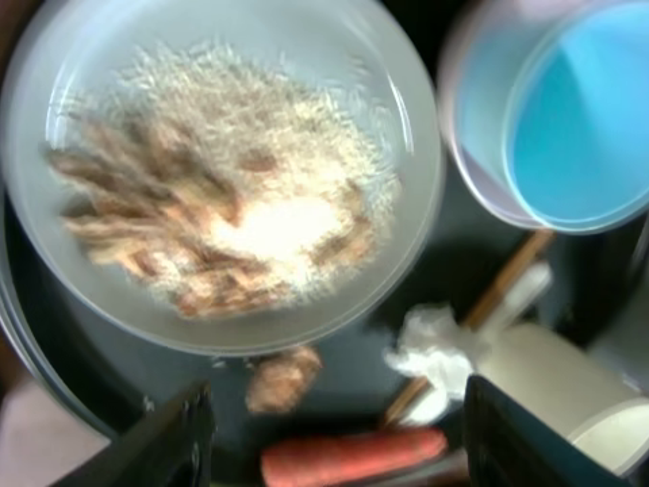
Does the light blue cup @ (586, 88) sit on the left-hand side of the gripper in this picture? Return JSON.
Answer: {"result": false}
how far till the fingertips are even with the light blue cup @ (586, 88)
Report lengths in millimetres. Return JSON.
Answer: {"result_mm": 130}
